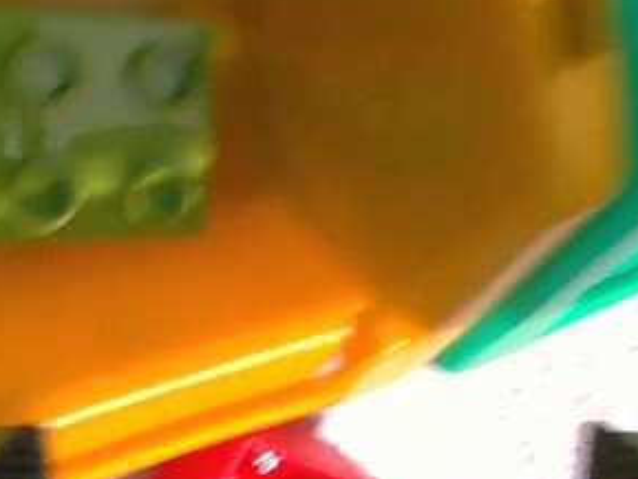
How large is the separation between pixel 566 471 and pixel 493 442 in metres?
0.02

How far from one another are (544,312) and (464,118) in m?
0.04

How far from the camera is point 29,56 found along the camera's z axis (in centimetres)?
10.8

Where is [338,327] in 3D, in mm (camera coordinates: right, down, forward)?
(3, 11, 115)

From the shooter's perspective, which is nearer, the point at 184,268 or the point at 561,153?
the point at 561,153

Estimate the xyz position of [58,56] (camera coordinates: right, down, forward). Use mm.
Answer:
(-34, -24, 110)

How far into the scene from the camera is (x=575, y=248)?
94 millimetres

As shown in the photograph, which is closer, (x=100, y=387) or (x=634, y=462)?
(x=634, y=462)

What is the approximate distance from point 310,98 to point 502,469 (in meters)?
0.11

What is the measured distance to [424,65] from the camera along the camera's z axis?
0.09 meters

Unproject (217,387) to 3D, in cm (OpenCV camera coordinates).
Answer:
(-1.3, 1.9, 11.3)

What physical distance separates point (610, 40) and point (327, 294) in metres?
0.05

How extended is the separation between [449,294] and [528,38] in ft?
0.12

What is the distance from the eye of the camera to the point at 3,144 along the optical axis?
11.0 cm

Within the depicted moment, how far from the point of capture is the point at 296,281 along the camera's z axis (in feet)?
0.38

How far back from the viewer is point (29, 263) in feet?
0.38

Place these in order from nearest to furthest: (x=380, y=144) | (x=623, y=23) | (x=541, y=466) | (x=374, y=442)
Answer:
(x=623, y=23) → (x=380, y=144) → (x=374, y=442) → (x=541, y=466)

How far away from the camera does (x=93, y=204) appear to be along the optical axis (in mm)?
117

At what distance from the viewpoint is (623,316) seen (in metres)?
0.20

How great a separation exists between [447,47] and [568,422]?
134 millimetres

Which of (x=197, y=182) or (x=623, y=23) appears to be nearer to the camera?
(x=623, y=23)

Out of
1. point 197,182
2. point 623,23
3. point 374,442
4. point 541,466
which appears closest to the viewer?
point 623,23

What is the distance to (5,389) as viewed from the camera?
0.10m
